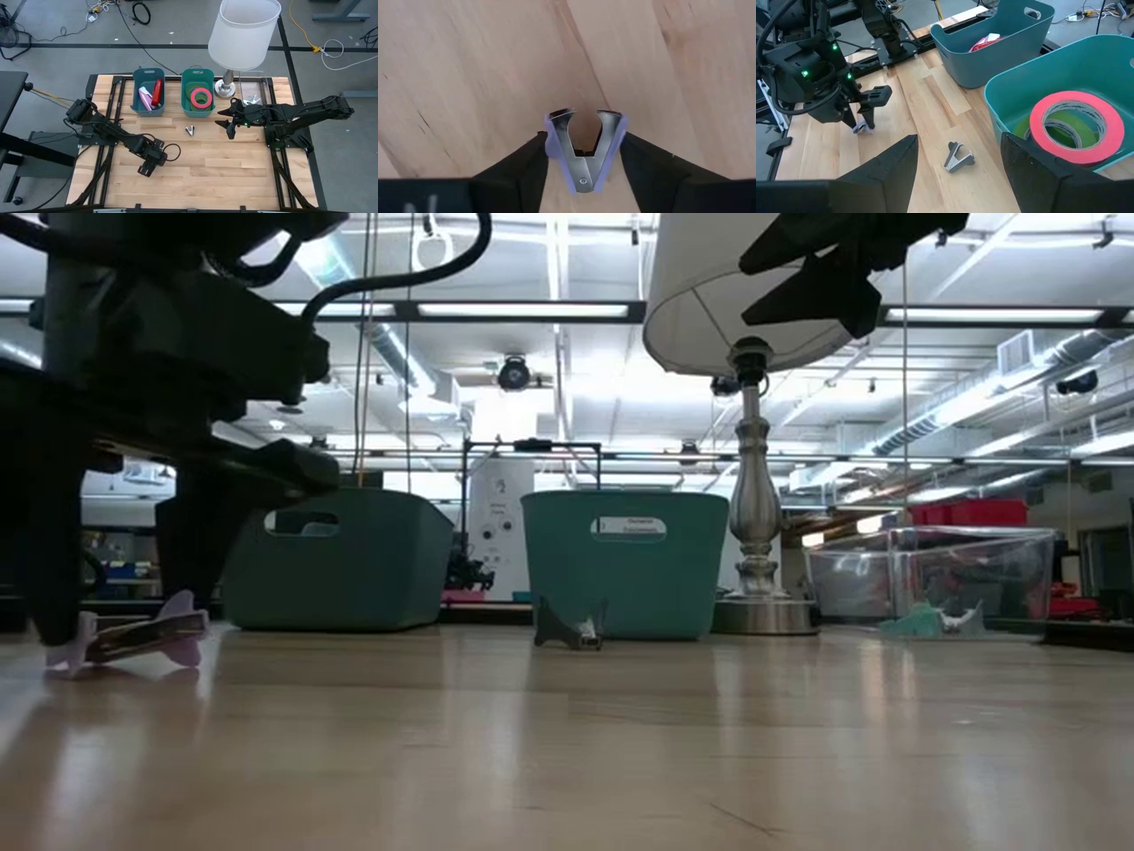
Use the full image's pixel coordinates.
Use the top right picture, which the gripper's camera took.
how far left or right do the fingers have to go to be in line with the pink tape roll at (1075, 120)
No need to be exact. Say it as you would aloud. twenty-one centimetres to the right
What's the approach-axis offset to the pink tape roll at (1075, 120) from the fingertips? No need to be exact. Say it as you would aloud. nineteen centimetres
